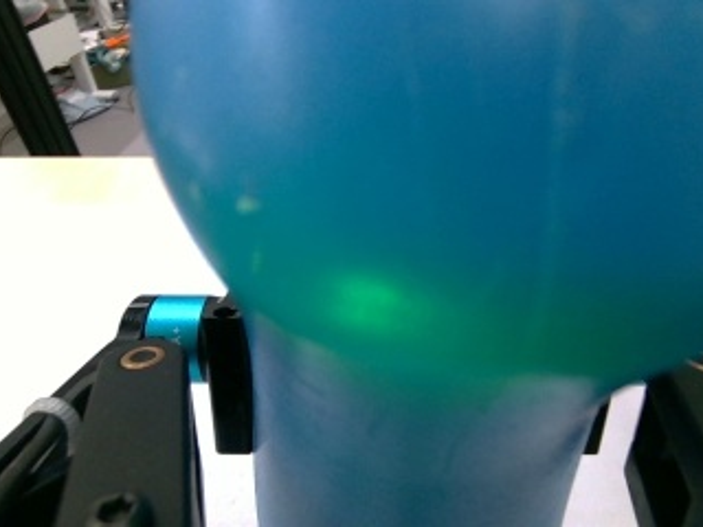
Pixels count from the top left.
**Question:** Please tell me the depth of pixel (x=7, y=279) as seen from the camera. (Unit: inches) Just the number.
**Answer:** 11.9

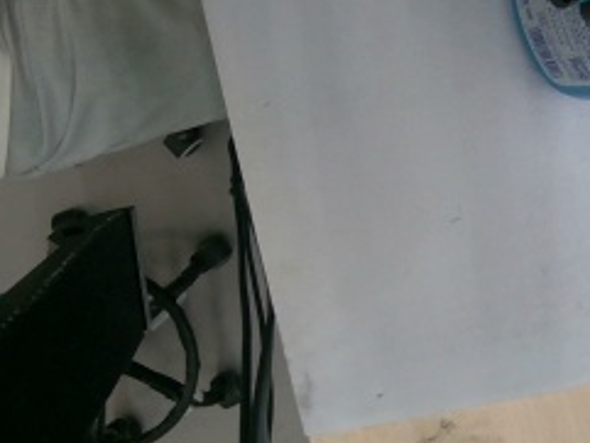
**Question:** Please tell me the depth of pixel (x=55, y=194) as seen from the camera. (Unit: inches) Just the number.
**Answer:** 37.5

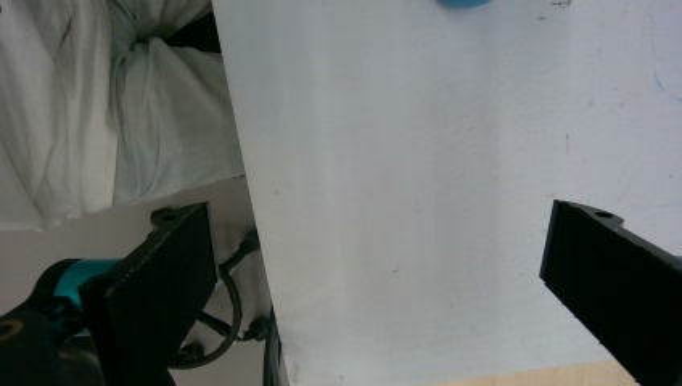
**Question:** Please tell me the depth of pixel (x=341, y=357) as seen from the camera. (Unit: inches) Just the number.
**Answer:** 11.0

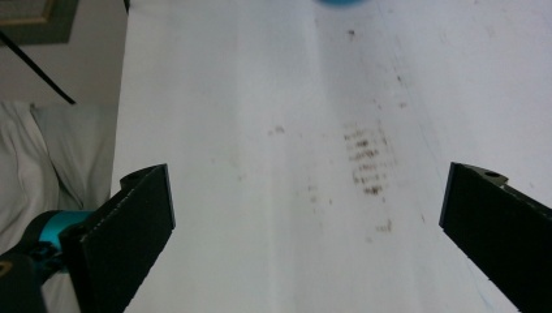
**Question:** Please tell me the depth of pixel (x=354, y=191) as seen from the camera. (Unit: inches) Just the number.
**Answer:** 9.8

